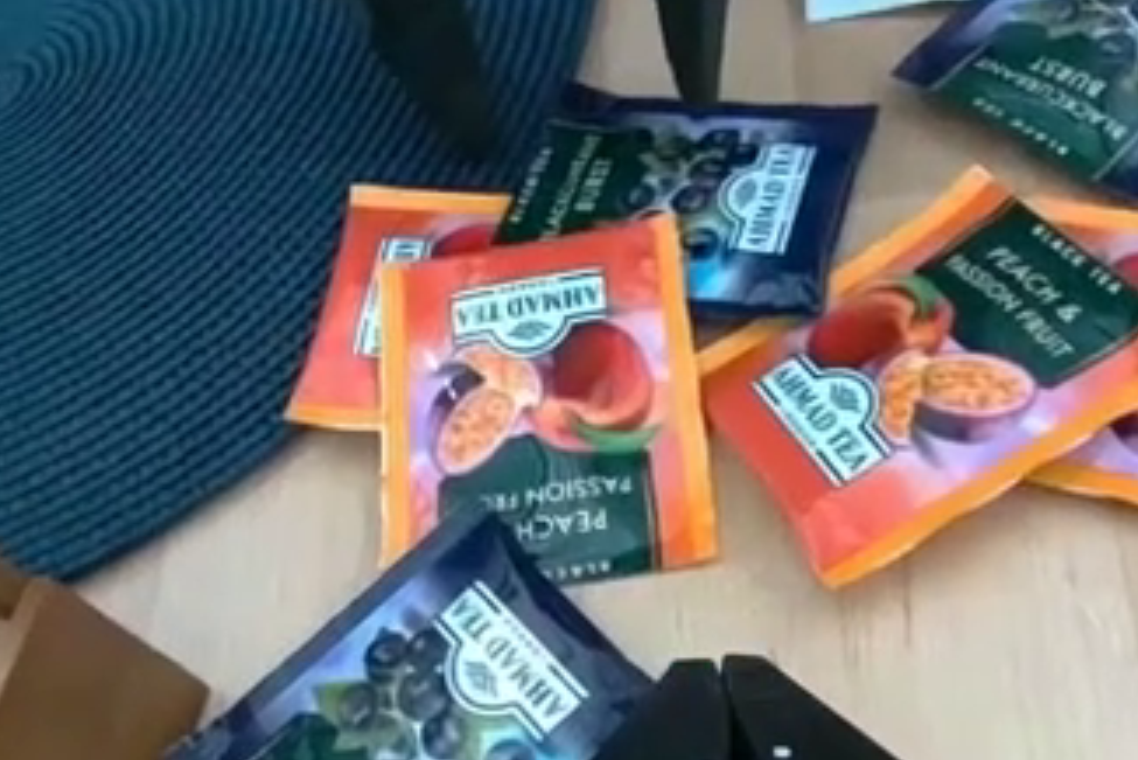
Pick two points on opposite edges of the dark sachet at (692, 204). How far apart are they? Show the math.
Physical span ≈ 7.3 cm
Endpoints: (519, 192), (840, 215)
Span in the image = √((840 - 519)² + (215 - 192)²) = 322 px
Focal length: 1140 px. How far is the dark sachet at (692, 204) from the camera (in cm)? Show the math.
Depth = focal length × physical span / span in the image = 1140 × 7.3 / 322 = 25.8 cm
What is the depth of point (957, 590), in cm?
19.5
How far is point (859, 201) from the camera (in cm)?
24.3
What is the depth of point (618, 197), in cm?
25.0
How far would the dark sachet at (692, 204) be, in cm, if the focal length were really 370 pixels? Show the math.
Depth = focal length × physical span / span in the image = 370 × 7.3 / 322 = 8.4 cm
